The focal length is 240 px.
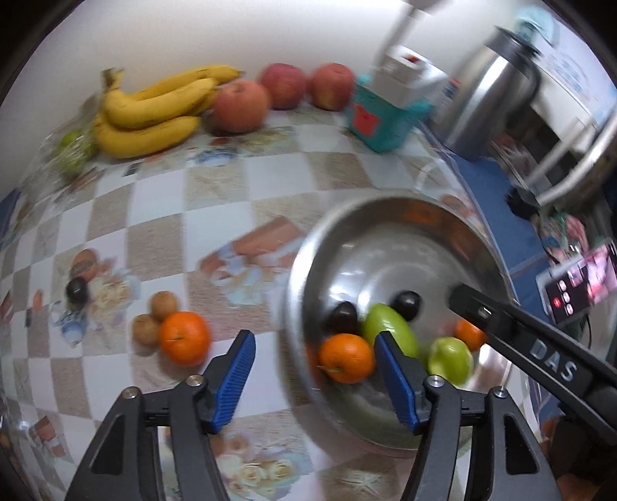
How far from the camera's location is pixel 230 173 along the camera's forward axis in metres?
0.221

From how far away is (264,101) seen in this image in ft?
0.724

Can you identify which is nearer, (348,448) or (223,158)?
(348,448)

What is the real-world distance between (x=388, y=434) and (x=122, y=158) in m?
0.420

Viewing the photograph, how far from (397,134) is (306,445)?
338mm

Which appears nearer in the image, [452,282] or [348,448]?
[348,448]

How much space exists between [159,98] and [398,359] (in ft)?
1.098

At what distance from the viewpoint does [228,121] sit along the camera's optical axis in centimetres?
22.0

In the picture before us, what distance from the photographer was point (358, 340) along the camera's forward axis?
0.506 ft

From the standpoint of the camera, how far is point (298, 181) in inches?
9.03

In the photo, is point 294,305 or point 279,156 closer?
point 294,305

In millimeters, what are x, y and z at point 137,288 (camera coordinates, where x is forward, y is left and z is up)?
(168, 154, -15)

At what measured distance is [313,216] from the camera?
8.56 inches

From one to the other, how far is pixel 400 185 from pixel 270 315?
207 millimetres

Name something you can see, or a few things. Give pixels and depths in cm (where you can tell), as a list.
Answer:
- dark plum (76, 288)
- steel bowl (386, 216): 21.2 cm

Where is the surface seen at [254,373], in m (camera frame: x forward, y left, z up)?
(0.163, 0.044, -0.077)

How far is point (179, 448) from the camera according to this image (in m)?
0.043

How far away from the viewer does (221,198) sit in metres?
0.209
